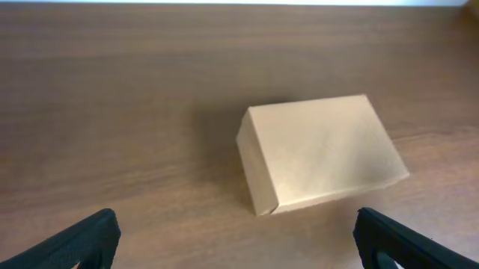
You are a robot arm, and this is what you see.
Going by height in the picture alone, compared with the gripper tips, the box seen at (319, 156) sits higher.
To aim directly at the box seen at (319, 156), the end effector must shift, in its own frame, down.
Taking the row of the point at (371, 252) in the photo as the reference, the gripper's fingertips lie above it.
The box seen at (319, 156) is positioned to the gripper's right.
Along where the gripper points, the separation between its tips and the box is 20 centimeters.
